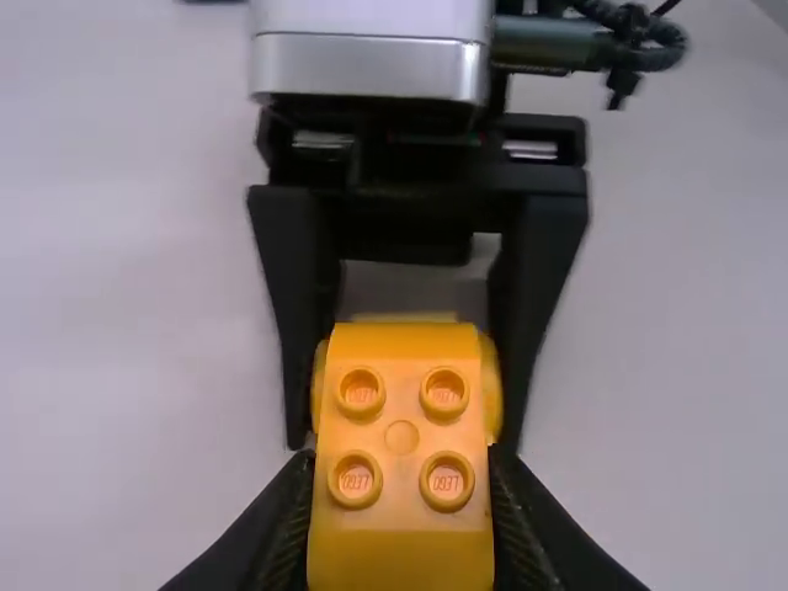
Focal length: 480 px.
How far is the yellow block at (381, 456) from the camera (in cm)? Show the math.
Physical span ≈ 3.1 cm
Endpoints: (317, 454), (487, 460)
Apparent span = sqrt((487 - 317)^2 + (460 - 454)^2) = 170 px
Depth = focal length * physical span / apparent span = 480 * 3.1 / 170 = 8.8 cm
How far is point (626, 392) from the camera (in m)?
0.174
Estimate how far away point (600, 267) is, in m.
0.210
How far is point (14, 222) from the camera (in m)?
0.231
